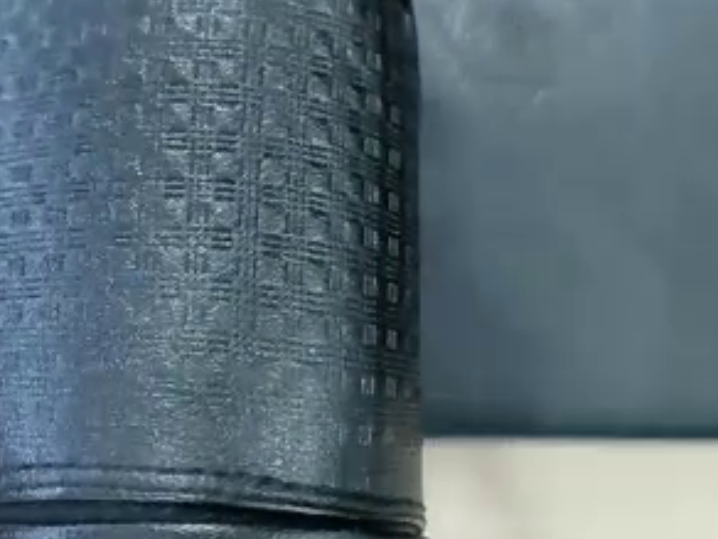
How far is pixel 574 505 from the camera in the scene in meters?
0.341

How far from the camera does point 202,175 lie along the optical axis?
0.296ft

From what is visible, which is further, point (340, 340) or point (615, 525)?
point (615, 525)

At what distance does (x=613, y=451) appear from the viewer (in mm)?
340

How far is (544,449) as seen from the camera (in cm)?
34.2

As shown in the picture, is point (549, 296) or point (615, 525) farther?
point (615, 525)

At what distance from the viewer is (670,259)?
26.5cm

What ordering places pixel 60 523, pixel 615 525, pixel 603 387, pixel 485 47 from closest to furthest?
pixel 60 523
pixel 485 47
pixel 603 387
pixel 615 525

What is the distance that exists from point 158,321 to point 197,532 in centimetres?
2.1

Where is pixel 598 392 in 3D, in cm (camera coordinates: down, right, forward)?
(3.8, 7.6, 27.6)

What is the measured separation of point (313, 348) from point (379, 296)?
0.036ft

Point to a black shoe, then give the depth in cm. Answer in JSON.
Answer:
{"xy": [168, 249], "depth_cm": 8.9}

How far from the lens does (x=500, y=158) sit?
0.261 m

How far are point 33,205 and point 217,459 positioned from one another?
0.033 metres

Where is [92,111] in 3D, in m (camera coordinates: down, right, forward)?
(-0.017, -0.027, 0.089)

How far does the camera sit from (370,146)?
0.331ft

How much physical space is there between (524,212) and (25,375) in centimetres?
19.6

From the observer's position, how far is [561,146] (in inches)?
10.19
